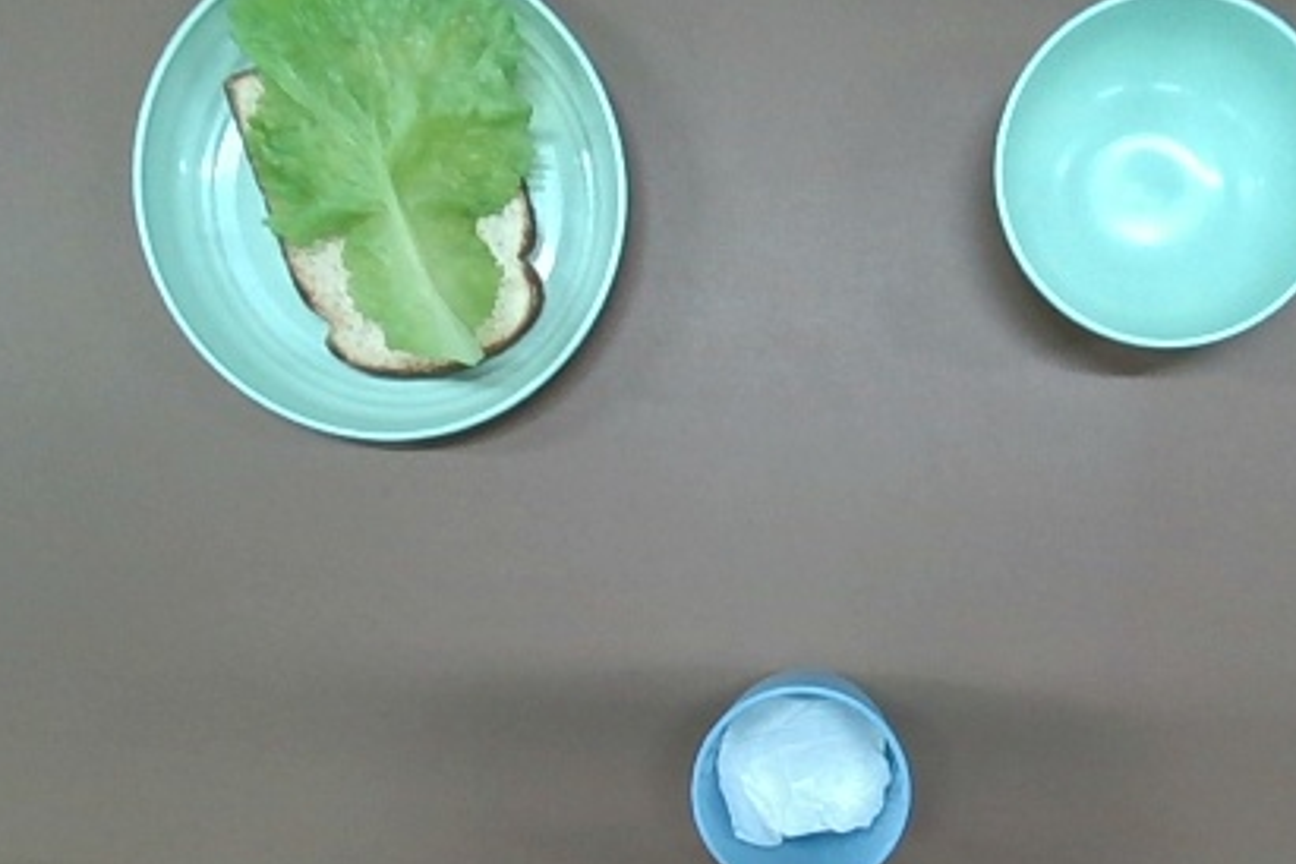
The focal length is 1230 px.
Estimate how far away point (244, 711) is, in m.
0.540
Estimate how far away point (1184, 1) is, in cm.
45.8
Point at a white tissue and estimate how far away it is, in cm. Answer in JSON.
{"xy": [802, 764], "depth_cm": 48.4}
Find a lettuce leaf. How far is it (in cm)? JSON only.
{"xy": [389, 134], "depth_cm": 47.7}
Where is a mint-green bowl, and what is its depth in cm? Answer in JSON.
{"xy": [1174, 149], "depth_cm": 49.8}
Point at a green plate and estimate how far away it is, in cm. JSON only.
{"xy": [212, 253], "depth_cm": 50.3}
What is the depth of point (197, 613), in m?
0.535
